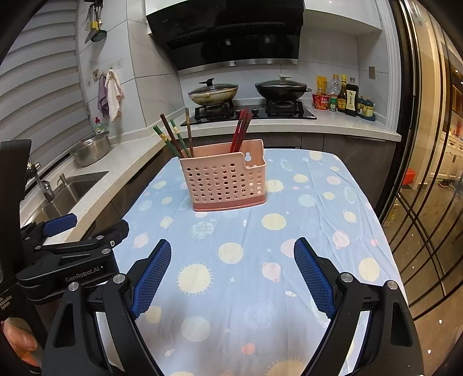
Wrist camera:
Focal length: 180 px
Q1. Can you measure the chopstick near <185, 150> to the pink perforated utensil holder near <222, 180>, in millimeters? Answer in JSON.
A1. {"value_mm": 109}

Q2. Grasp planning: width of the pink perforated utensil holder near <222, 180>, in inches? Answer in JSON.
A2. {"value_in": 6.5}

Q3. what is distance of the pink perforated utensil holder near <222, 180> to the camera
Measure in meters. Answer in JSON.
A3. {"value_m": 0.367}

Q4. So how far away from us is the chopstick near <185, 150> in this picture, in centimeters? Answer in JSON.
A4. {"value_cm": 38.0}

